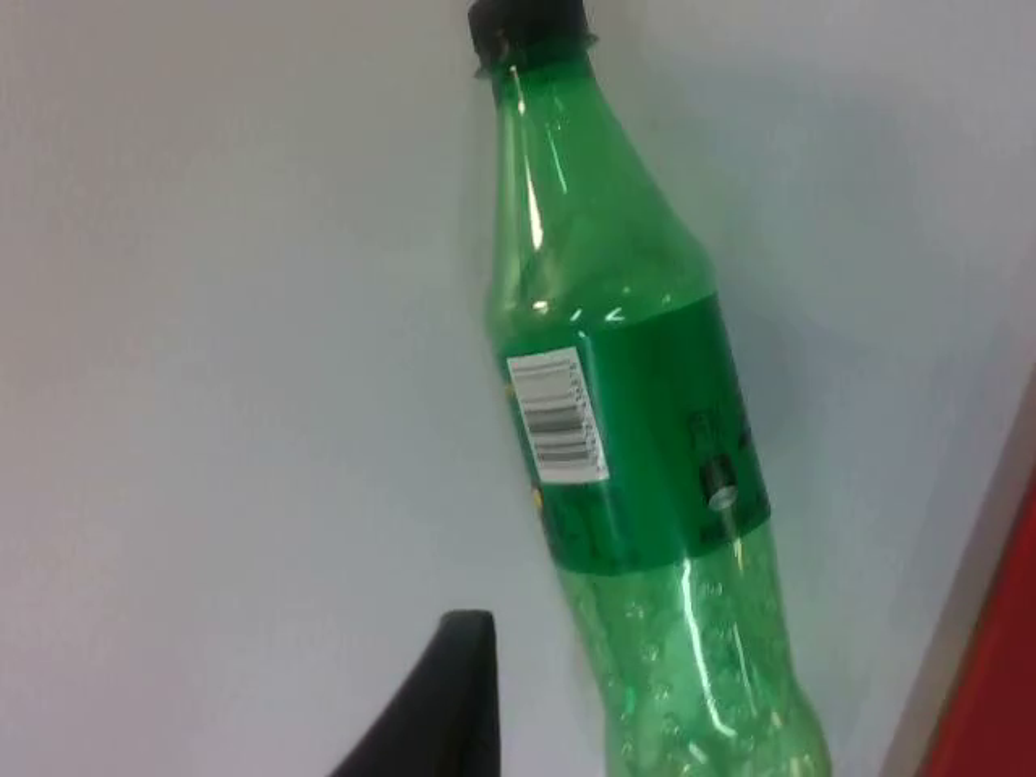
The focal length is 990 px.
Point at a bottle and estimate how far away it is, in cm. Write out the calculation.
Position in the image: (602, 311)
Opposite edges: (515, 420), (734, 367)
Size in pixels = √((734 − 515)² + (420 − 367)²) = 225 px
Actual size ≈ 5.7 cm
Distance from the camera = focal length × actual size / size in pixels = 990 × 5.7 / 225 = 25.1 cm
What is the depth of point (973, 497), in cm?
31.1
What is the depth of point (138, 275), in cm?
28.5
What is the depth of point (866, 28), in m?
0.287
